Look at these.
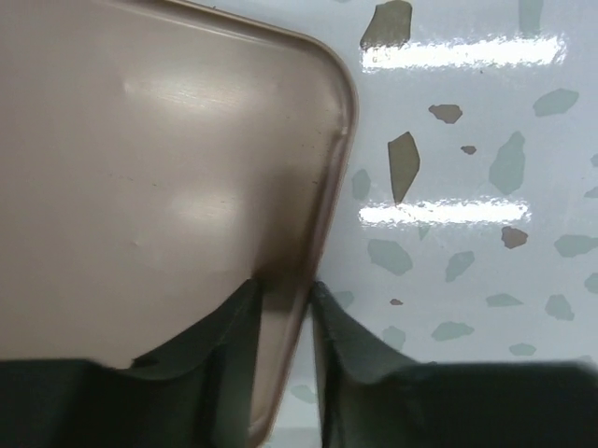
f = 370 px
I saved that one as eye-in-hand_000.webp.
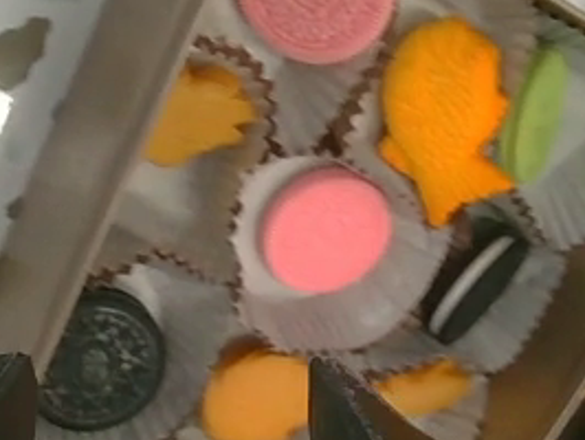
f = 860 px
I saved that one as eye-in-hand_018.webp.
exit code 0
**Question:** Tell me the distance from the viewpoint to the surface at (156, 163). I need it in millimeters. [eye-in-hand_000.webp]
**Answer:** 133

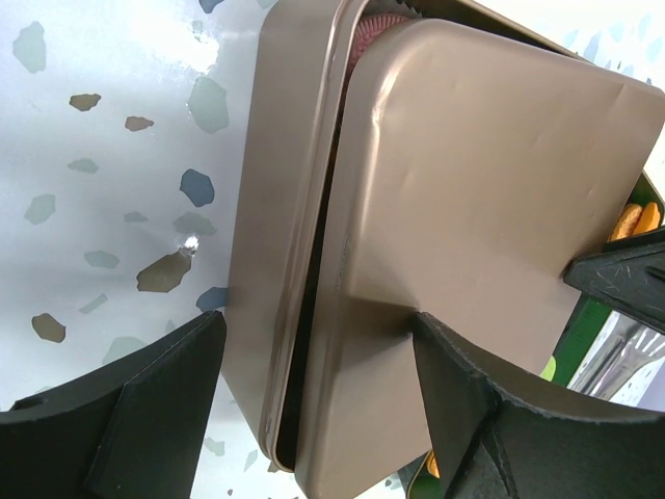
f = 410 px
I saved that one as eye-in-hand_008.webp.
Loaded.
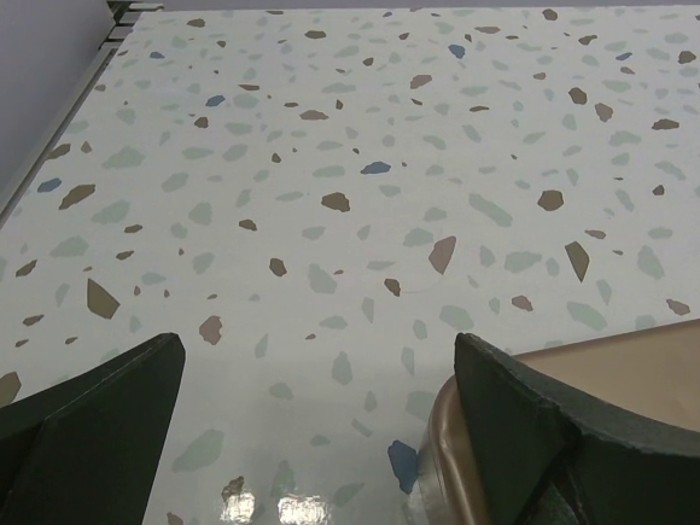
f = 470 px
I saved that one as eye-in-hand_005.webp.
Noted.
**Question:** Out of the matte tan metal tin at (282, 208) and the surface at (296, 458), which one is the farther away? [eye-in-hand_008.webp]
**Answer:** surface at (296, 458)

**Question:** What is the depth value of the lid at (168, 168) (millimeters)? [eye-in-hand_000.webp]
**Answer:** 134

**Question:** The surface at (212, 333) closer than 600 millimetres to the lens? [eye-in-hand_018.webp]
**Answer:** Yes

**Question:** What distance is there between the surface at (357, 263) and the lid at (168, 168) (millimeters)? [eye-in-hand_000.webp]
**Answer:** 81

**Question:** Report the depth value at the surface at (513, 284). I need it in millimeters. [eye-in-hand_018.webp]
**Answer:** 313

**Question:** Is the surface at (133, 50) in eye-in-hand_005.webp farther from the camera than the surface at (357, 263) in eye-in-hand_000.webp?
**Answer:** Yes

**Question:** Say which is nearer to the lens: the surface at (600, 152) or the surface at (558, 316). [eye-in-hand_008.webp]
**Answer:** surface at (600, 152)

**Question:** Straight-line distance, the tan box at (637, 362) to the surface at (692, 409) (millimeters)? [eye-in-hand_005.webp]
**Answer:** 19

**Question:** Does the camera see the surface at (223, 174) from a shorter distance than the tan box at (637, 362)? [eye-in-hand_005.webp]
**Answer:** No

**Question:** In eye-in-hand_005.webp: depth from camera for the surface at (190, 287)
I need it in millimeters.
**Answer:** 259

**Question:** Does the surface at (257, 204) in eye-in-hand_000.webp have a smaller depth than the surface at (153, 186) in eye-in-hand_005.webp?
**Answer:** Yes

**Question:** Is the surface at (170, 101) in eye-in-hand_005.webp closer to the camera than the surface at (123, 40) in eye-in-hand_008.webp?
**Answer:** No

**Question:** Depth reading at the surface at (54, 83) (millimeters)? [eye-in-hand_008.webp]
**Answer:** 124

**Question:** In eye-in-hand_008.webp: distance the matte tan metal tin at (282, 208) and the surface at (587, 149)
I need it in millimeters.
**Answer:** 135

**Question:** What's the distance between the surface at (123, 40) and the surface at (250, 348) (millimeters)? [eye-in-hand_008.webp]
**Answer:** 116

